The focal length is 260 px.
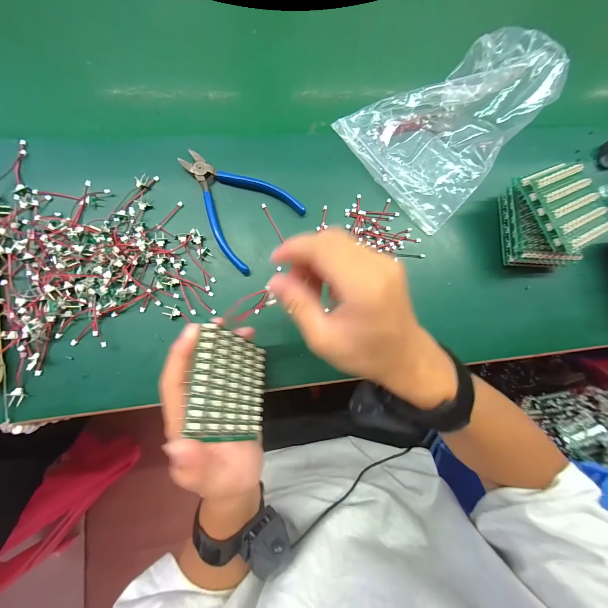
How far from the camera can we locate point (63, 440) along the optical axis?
0.50 m

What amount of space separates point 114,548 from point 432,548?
1153 millimetres

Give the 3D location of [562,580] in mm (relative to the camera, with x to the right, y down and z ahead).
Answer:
(179, 192, 183)

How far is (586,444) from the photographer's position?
582 millimetres

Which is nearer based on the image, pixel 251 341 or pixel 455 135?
pixel 251 341

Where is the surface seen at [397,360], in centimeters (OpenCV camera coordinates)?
(6.1, 3.7, 17.1)

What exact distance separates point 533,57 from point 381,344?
0.37m

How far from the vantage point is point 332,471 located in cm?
38.1

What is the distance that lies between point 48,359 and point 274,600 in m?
0.30

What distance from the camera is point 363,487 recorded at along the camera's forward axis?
36.4 centimetres

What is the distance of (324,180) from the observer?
35.4 centimetres

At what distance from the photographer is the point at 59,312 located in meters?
0.26

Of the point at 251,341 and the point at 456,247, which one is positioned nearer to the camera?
the point at 251,341

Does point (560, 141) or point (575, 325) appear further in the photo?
point (560, 141)

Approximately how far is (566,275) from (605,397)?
590 millimetres

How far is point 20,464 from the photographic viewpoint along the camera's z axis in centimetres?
43.4

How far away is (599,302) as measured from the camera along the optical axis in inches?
13.35

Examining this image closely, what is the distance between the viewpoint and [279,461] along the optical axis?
0.39 m

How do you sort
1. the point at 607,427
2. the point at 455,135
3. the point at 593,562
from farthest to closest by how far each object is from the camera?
the point at 607,427 > the point at 455,135 > the point at 593,562

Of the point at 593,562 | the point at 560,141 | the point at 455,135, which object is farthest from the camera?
the point at 560,141

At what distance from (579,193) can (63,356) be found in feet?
1.88

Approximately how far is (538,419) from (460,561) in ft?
1.97

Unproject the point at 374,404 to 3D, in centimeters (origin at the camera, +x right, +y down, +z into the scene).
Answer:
(5.9, 8.3, 21.9)
